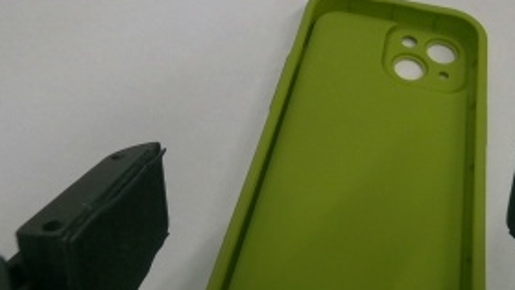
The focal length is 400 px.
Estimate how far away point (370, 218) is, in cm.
13.5
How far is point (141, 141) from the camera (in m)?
0.149
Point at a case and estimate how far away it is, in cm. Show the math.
Position in the image: (364, 193)
Edges: (248, 173), (484, 173)
Size in the image = 484 - 248 = 236 px
Actual size ≈ 8.1 cm
Distance from the camera = focal length * actual size / size in the image = 400 * 8.1 / 236 = 13.7 cm
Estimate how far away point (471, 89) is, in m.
0.163
